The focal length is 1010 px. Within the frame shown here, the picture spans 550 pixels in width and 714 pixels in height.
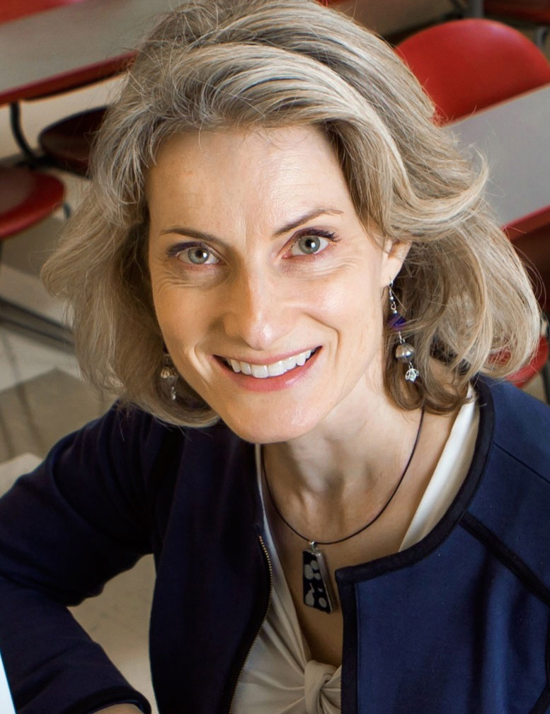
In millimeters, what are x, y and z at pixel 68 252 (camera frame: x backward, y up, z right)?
(-1331, 137, -272)

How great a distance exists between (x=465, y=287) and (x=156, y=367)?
0.46 metres

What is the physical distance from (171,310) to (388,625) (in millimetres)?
443

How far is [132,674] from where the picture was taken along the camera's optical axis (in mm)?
2275

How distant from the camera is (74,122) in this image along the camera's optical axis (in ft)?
12.7

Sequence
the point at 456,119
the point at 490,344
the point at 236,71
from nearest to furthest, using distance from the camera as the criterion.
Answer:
1. the point at 236,71
2. the point at 490,344
3. the point at 456,119

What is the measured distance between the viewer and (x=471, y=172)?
4.04 ft

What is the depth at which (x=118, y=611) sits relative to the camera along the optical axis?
2477 mm

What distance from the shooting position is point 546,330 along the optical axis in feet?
7.63

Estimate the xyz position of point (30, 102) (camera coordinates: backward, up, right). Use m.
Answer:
(-5.27, 1.32, -1.28)

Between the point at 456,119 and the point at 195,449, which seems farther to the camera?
the point at 456,119

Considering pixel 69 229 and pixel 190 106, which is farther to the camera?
pixel 69 229

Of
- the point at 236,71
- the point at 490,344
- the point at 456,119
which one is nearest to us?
the point at 236,71

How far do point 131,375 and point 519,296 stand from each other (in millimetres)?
554

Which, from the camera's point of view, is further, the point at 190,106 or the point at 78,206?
the point at 78,206

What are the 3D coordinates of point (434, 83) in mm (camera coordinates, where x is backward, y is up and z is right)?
(-2607, 707, 413)

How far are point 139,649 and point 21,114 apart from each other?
3.74 m

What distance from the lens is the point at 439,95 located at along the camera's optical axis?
2.62m

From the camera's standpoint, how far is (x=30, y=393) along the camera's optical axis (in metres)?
3.36

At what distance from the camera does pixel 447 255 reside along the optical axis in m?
1.26

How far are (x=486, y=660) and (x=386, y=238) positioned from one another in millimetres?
483

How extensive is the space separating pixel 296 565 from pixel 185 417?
0.85 feet

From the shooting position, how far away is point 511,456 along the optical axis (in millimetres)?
1154
